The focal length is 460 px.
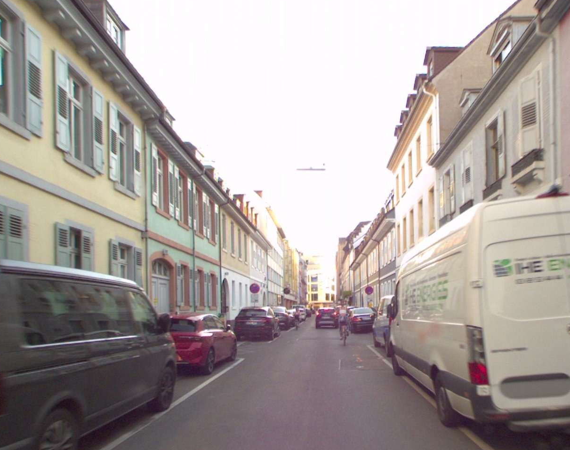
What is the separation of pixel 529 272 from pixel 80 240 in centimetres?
1125

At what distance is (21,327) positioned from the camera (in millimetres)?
3683

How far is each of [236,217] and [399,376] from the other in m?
24.0

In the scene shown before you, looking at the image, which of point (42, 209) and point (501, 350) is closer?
point (501, 350)

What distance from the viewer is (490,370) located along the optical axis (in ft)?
13.6

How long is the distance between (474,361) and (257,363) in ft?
29.3

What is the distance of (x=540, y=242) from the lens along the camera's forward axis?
171 inches

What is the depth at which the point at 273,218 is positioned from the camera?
5598 centimetres

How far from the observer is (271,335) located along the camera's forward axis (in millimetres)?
21145

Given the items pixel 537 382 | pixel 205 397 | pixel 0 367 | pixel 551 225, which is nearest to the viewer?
pixel 0 367

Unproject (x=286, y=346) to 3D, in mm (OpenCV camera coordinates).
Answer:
(152, 4748, 17551)

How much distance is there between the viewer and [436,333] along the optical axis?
217 inches

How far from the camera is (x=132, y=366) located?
550 centimetres

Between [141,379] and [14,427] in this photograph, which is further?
[141,379]

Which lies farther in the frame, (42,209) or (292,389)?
(42,209)

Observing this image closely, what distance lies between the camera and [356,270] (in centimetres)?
7265

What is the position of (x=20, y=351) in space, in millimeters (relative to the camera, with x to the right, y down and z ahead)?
(-2038, 988, 3604)

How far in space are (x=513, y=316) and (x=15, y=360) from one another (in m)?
4.13

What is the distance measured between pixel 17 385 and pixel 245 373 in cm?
753

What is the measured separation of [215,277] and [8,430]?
74.4 feet

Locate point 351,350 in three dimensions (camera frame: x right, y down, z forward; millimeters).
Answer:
(2367, 4264, 15143)

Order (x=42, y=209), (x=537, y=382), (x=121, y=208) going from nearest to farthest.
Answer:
(x=537, y=382), (x=42, y=209), (x=121, y=208)

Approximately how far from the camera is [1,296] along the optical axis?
12.0 ft
